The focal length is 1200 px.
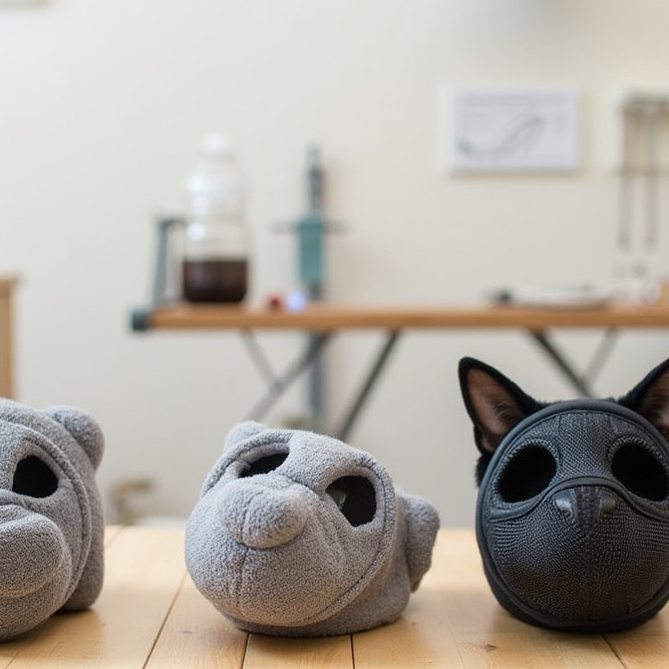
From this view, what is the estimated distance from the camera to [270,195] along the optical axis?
2997mm

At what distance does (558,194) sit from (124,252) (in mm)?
1094

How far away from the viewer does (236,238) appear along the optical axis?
9.21 ft

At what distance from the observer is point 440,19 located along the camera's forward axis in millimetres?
2978

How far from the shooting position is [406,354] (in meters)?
3.03

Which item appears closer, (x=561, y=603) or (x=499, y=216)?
(x=561, y=603)

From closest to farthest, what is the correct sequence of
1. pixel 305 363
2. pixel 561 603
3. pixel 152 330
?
pixel 561 603 → pixel 152 330 → pixel 305 363

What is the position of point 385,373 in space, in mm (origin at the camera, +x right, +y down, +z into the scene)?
(128, 98, 3024)

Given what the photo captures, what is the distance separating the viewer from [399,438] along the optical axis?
3.02 m

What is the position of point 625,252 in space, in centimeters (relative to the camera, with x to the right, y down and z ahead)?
(73, -21, 302)

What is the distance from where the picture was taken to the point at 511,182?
118 inches

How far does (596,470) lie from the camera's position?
31.1 inches

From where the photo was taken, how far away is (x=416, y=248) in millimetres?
3001

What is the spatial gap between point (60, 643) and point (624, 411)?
0.42m

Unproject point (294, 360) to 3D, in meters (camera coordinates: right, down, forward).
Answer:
(-0.10, 0.07, 3.04)

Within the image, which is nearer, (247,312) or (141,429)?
(247,312)

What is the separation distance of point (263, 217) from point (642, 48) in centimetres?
103

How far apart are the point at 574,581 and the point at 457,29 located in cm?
238

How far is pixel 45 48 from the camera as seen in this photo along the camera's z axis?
2.98 meters

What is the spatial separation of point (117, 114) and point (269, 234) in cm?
48

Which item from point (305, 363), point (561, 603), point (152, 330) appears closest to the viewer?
point (561, 603)

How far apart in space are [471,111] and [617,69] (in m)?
0.38

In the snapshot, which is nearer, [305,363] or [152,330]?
[152,330]
